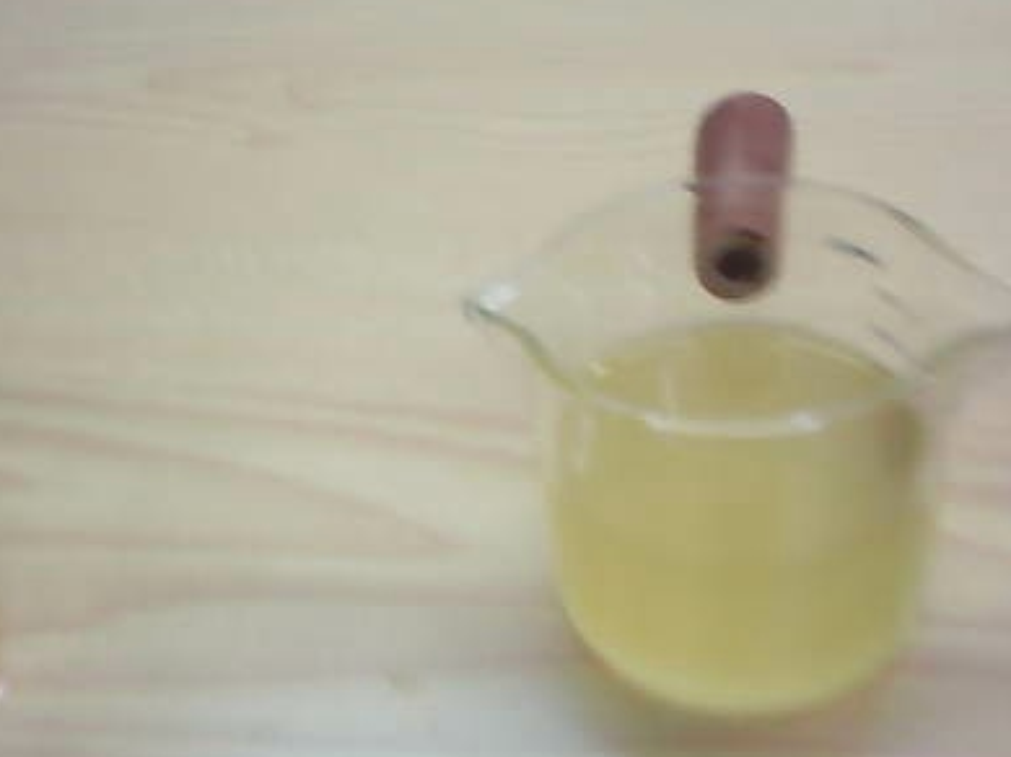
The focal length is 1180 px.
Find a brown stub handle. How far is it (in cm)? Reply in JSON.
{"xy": [742, 130], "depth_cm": 21.6}
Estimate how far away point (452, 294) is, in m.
0.268
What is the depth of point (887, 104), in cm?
31.2
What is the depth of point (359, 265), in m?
0.282
